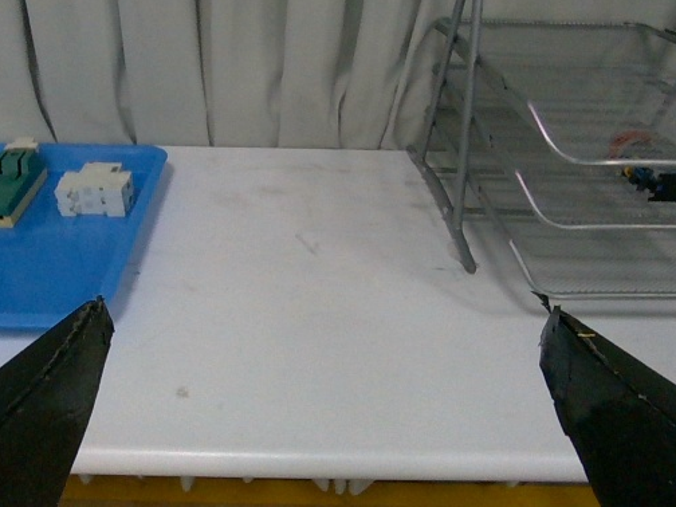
**How wide should I open the fingers to get around the white component located at (95, 189)?
1: 4.7 centimetres
2: 25.4 centimetres
3: 8.3 centimetres
4: 14.5 centimetres**
3: 8.3 centimetres

**depth of the white component located at (95, 189)
1: 58.1 centimetres
2: 23.9 centimetres
3: 90.6 centimetres
4: 37.2 centimetres**
1: 58.1 centimetres

**Depth estimate for the green-and-cream block located at (10, 187), please.
1: 465.5 centimetres
2: 233.9 centimetres
3: 59.1 centimetres
4: 117.6 centimetres**
3: 59.1 centimetres

